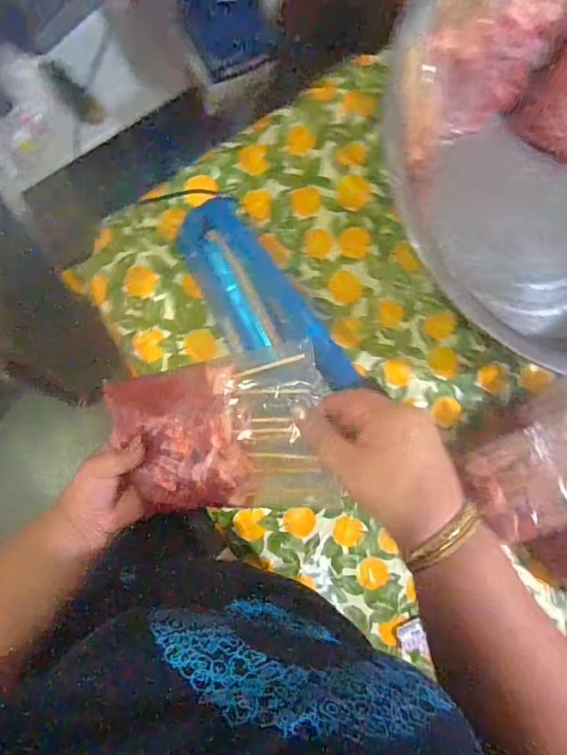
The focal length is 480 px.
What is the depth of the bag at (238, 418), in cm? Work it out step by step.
Endpoints: (105, 395), (325, 395)
True size ≈ 19.0 cm
Apparent size = 325 - 105 = 220 px
Distance from the camera = focal length * true size / apparent size = 480 * 19.0 / 220 = 41.5 cm
